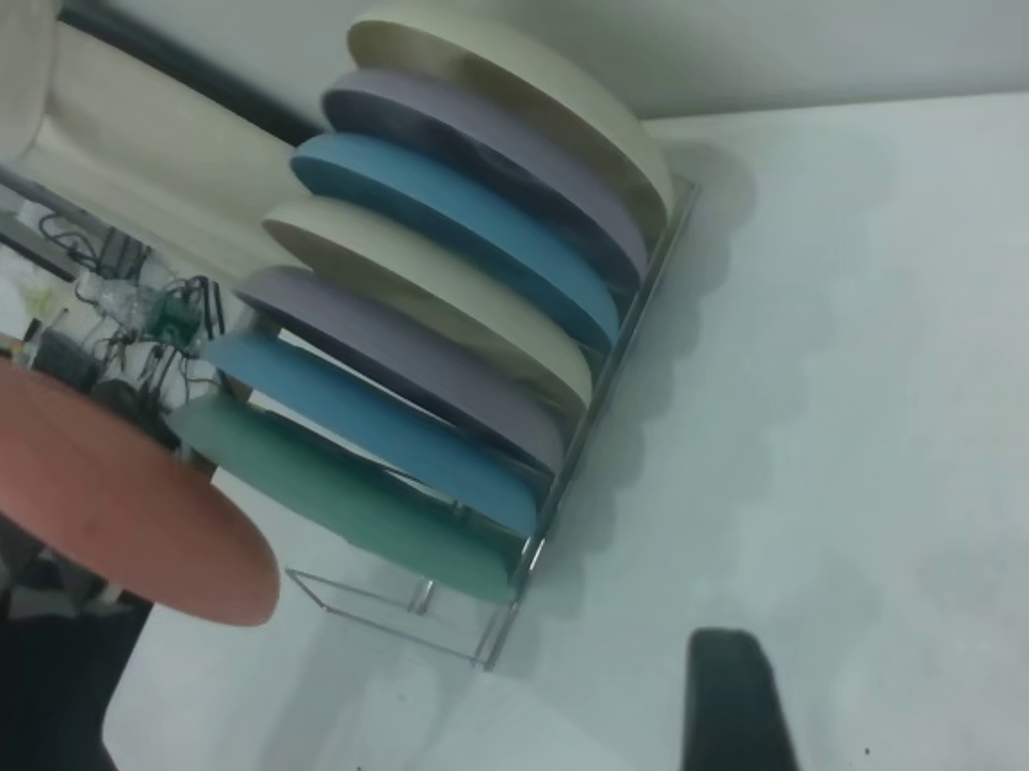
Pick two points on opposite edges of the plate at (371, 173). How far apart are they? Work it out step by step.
Actual span ≈ 16.3 cm
Edge pixels: (309, 141), (616, 311)
Span in pixels = √((616 - 309)² + (311 - 141)²) = 351 px
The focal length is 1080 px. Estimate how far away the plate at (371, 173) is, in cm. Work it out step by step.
Depth = focal length · actual span / span in pixels = 1080 · 16.3 / 351 = 50.2 cm
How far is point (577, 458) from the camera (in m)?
0.601
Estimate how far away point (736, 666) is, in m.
0.113
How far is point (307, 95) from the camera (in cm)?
91.2
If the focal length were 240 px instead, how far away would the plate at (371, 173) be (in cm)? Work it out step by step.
Depth = focal length · actual span / span in pixels = 240 · 16.3 / 351 = 11.1 cm
